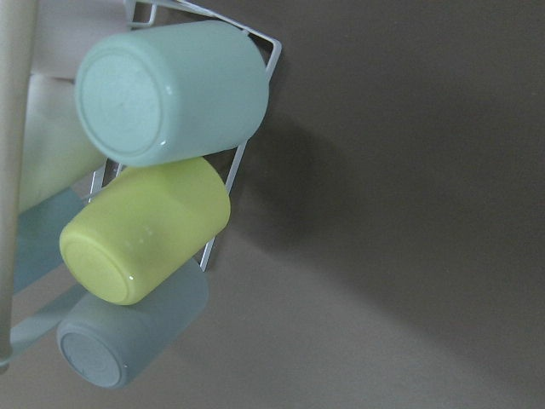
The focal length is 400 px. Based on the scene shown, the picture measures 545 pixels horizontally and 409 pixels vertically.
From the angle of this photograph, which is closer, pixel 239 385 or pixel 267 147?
pixel 267 147

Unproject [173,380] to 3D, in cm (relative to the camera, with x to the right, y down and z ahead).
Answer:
(-11.7, 20.4, 46.5)

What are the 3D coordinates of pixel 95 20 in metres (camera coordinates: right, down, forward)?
(-0.100, -0.105, 0.224)

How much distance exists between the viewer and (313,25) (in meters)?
0.288

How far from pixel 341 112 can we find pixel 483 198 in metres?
0.123

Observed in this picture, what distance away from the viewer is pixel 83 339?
23.3cm

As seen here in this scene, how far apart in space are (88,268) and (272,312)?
20.8 cm

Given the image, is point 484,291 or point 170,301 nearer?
point 170,301

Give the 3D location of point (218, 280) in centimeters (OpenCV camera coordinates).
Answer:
(-5.4, 7.3, 39.3)

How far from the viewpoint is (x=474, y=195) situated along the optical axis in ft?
0.962

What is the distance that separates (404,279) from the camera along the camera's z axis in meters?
0.333

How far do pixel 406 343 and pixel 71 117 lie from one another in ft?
1.054

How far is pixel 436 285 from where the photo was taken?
32.6 centimetres

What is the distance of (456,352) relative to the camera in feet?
1.120

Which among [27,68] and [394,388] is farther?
[394,388]

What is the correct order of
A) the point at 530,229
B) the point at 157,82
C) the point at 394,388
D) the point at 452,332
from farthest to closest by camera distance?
the point at 394,388, the point at 452,332, the point at 530,229, the point at 157,82

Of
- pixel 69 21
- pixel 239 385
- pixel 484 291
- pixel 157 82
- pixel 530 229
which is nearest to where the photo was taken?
pixel 157 82

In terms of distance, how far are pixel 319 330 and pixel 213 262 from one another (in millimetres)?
121

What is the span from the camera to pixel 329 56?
291 millimetres

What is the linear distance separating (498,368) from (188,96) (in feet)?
1.100

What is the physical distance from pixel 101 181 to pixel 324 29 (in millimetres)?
253

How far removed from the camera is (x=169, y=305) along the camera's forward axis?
10.21 inches

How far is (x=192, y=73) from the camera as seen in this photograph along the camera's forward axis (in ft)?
0.585
